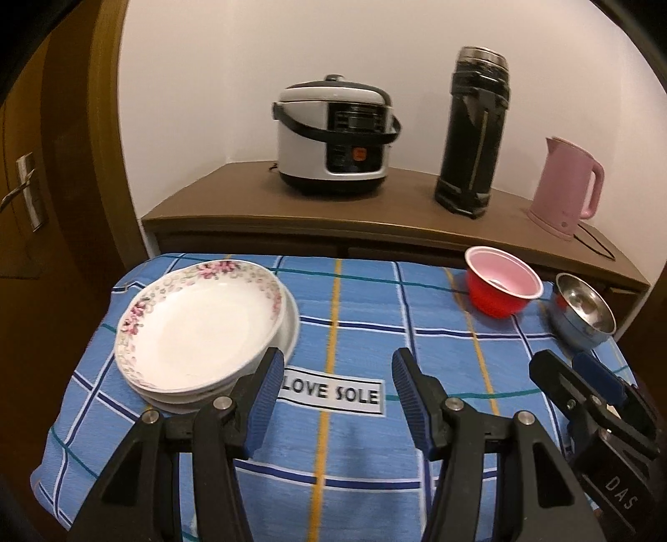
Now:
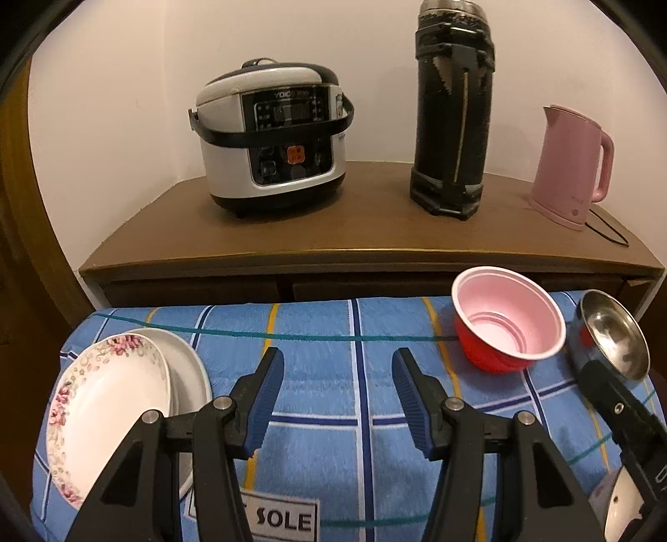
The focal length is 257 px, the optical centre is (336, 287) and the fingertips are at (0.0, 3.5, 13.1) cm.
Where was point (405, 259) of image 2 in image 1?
[435, 237]
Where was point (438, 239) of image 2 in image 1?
[457, 228]
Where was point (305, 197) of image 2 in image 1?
[357, 188]
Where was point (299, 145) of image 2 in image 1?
[363, 147]
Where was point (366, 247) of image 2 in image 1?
[409, 225]
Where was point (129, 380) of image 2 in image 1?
[215, 300]
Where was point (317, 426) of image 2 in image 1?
[378, 330]
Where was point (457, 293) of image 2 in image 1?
[470, 258]
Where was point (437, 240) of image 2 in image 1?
[456, 229]
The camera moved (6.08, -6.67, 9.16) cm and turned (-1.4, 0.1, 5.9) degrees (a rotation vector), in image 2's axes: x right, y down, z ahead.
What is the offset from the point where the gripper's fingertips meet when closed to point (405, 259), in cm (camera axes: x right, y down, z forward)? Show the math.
Same point in image 1: (435, 237)
Lens distortion: too large to triangulate
Depth ≈ 26.0 cm
Right of the camera ≈ 7.3 cm
Down from the camera ≈ -2.9 cm
From the fingertips = (right, down, depth) − fingertips = (7.3, -2.9, 26.0) − (0.0, 3.5, 13.1) = (7.3, -6.4, 12.9) cm
Would closing now pinch that exact spot? no
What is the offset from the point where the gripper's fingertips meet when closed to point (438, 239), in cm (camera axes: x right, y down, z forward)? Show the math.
Same point in image 1: (457, 228)
Lens distortion: too large to triangulate
Depth ≈ 27.1 cm
Right of the camera ≈ 11.6 cm
Down from the camera ≈ -5.4 cm
From the fingertips = (right, down, depth) − fingertips = (11.6, -5.4, 27.1) − (0.0, 3.5, 13.1) = (11.6, -8.9, 14.0) cm
Would closing now pinch that exact spot? no
